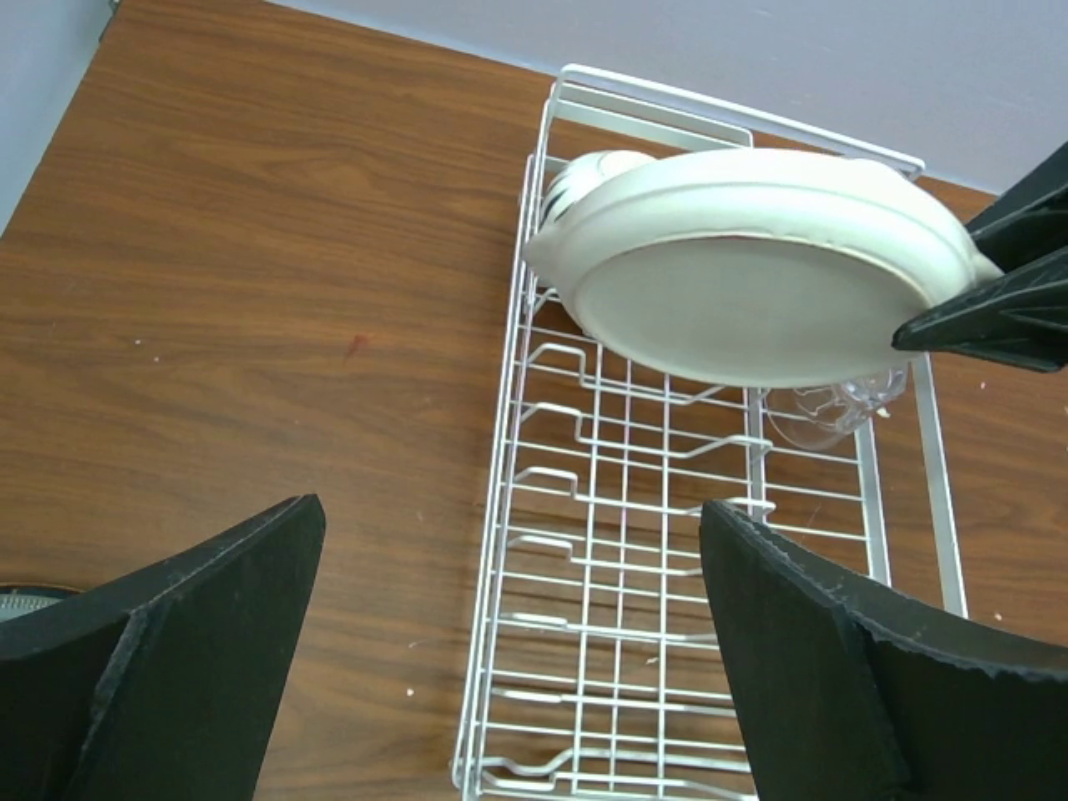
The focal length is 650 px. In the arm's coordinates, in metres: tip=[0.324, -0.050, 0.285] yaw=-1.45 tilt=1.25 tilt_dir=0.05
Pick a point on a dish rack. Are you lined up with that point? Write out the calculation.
Dish rack: pixel (598, 693)
Going straight down, the gripper lands at: (435, 616)
Error right in the picture ≈ 0.100 m
Error up in the picture ≈ -0.043 m
Picture right, in the arm's axes = (cos(yaw), sin(yaw)) = (cos(-1.45), sin(-1.45)) = (0.121, -0.993)
Picture up, in the arm's axes = (-sin(yaw), cos(yaw)) = (0.993, 0.121)
Move = error right × picture right + error up × picture up = 0.100 × (0.121, -0.993) + (-0.043) × (0.993, 0.121) = (-0.031, -0.105) m
Target = tip + move = (0.324, -0.050) + (-0.031, -0.105) = (0.293, -0.155) m
Length of the move = √((-0.031)² + (-0.105)²) = 0.109 m
Lined up (within 0.02 m)? 0.109 ≥ 0.02, so no
